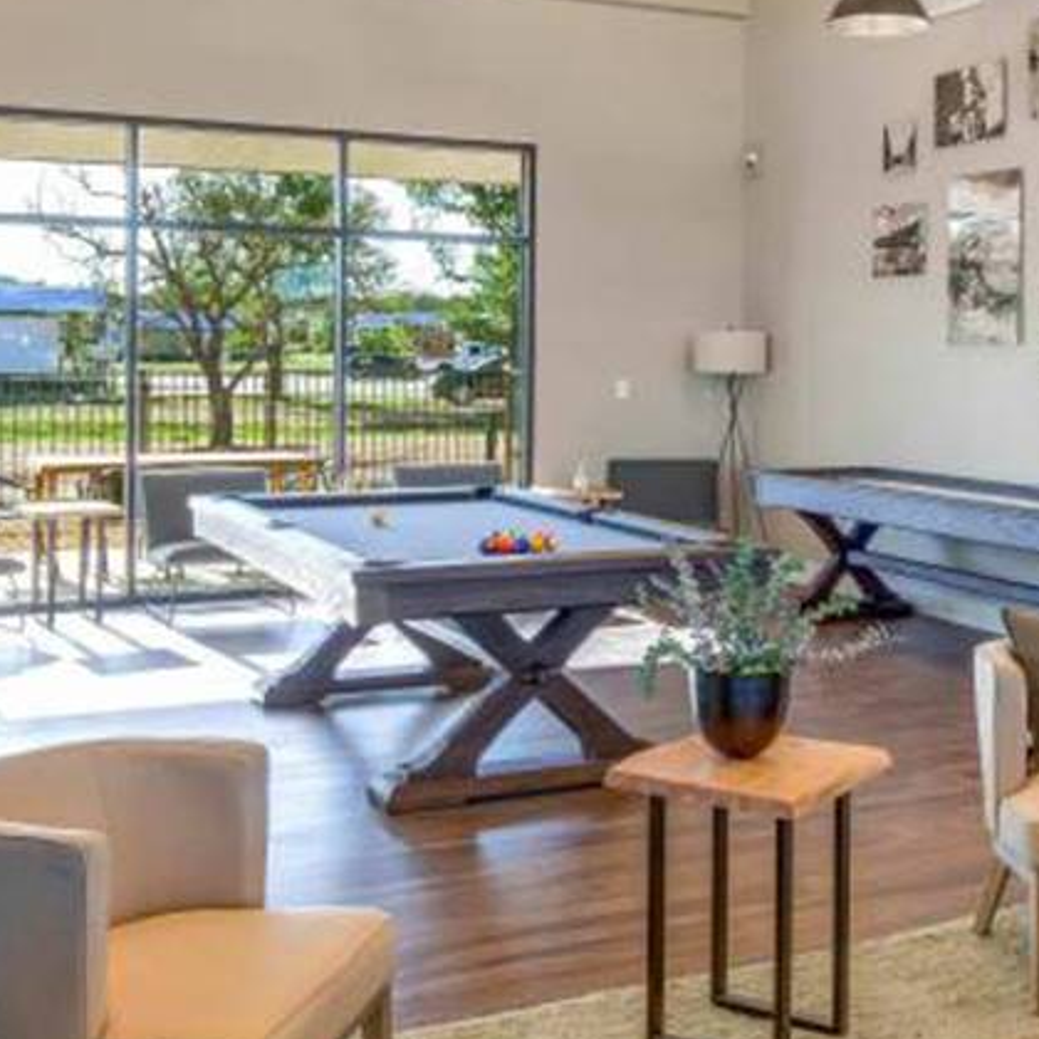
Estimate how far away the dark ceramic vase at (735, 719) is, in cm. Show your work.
Opposite edges: (694, 709), (788, 709)
True size ≈ 19.9 cm
Size in pixels = 788 - 694 = 94 px
Focal length ≈ 1570 px
Distance from the camera = focal length * true size / size in pixels = 1570 * 19.9 / 94 = 332.4 cm
